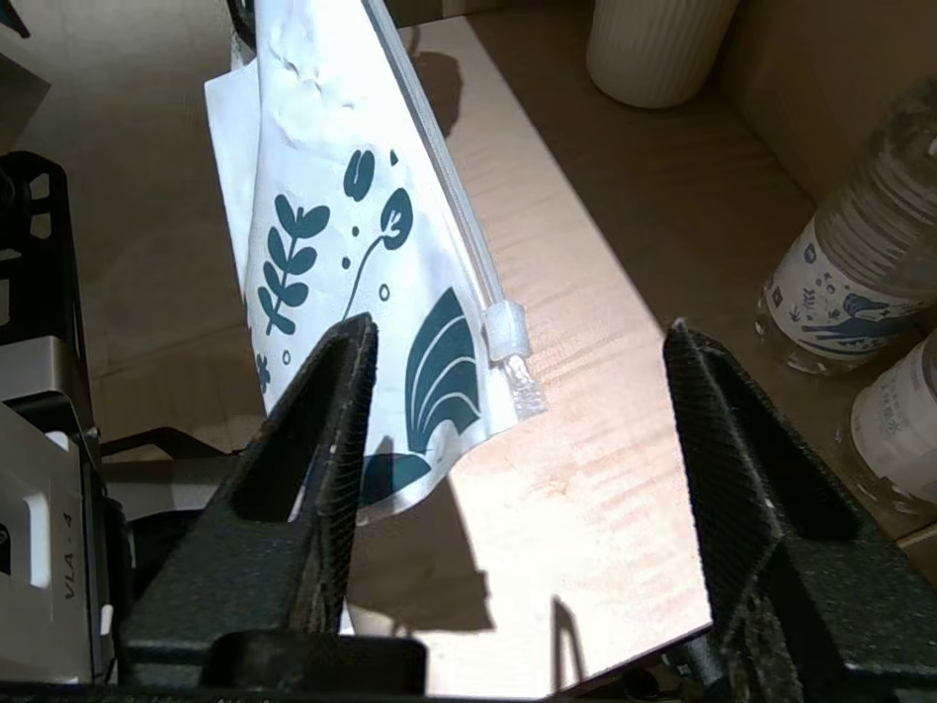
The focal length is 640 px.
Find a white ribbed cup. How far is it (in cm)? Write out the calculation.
Location: (654, 49)
Endpoints: (586, 54), (717, 54)
Size in pixels = 717 - 586 = 131 px
Real size ≈ 9.2 cm
Distance = focal length × real size / size in pixels = 640 × 9.2 / 131 = 44.9 cm
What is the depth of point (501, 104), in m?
0.473
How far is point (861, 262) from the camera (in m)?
0.284
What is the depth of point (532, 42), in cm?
51.1
